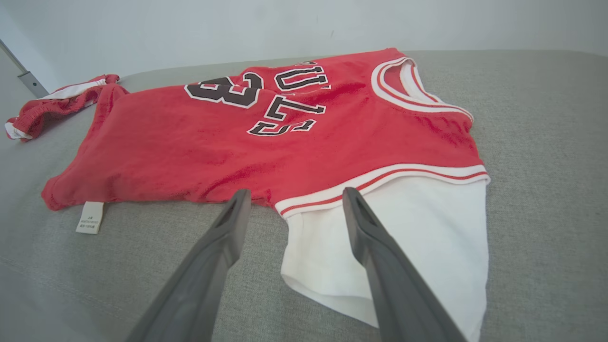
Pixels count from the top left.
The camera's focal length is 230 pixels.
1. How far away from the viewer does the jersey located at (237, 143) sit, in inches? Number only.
9.4
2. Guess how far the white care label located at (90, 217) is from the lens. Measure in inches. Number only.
9.1
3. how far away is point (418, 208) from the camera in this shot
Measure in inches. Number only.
6.6
